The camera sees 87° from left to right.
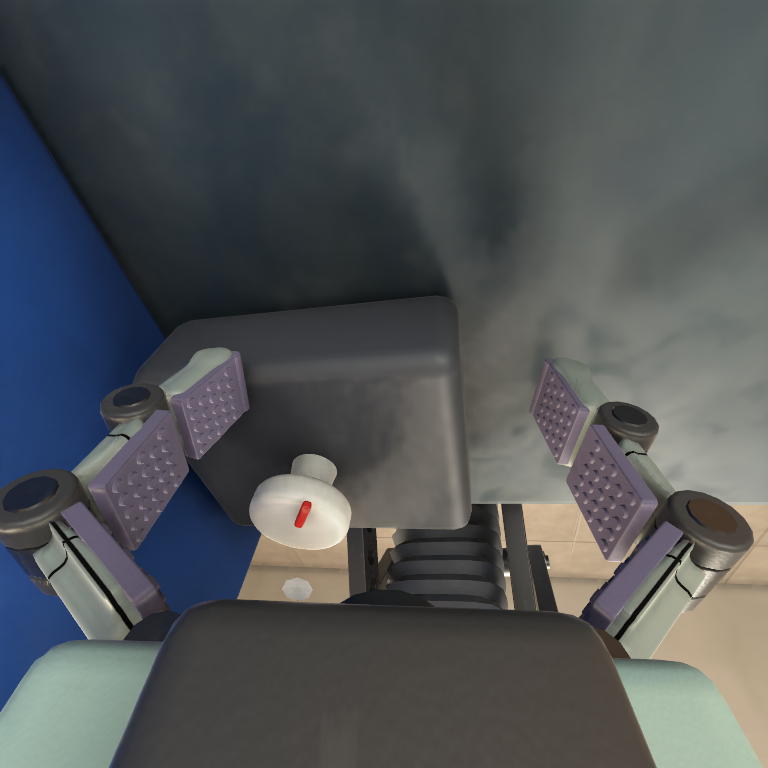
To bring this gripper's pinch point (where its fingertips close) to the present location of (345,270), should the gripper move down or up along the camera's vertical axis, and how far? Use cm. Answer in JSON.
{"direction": "up", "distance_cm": 4.0}

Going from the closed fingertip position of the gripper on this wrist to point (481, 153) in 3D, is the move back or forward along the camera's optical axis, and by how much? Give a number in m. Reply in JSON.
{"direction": "back", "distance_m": 0.018}

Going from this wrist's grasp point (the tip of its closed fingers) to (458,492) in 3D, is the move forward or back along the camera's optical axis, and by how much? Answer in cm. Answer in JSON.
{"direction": "forward", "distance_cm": 2.2}

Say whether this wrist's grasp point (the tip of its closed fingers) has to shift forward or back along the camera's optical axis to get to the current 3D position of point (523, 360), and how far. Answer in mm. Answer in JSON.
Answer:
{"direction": "forward", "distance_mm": 30}

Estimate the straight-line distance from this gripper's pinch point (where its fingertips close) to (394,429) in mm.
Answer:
19

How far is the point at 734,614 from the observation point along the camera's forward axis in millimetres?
1542

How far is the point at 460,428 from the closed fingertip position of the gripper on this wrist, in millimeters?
33

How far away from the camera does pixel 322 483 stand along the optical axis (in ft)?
0.45

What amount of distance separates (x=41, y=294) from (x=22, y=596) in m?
0.09

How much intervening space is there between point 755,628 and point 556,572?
2.252ft

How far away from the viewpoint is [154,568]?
168mm

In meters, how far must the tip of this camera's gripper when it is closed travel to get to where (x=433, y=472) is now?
0.04

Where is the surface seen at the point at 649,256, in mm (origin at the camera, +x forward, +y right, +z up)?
(136, 89, 43)

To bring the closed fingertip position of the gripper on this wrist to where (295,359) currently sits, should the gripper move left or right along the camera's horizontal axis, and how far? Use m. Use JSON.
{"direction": "left", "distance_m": 0.029}

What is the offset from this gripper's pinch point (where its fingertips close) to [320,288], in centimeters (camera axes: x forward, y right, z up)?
(1.9, -2.5, 3.5)

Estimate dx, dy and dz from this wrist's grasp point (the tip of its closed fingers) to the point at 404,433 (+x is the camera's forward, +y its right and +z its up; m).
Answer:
(0.001, 0.008, -0.020)

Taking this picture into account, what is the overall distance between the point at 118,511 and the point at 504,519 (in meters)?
0.42

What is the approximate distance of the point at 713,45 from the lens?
10.1 centimetres

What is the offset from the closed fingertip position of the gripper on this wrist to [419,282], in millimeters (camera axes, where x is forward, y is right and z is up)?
(12, 14, 36)

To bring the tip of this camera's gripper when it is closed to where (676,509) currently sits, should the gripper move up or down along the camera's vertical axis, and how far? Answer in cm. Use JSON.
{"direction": "down", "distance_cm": 2.8}
